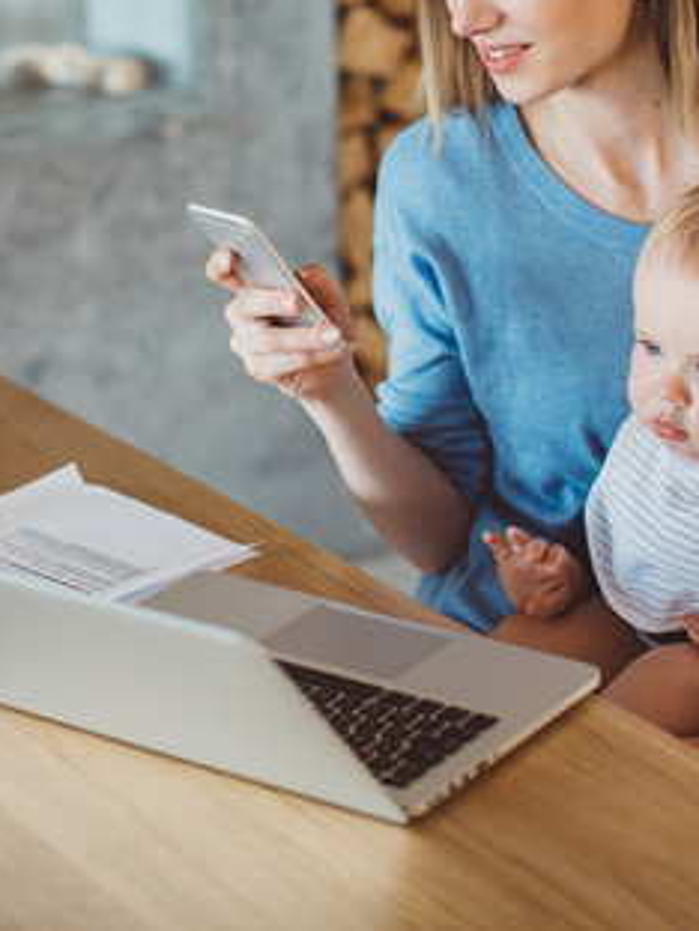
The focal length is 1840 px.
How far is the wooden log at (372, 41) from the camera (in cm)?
303.7
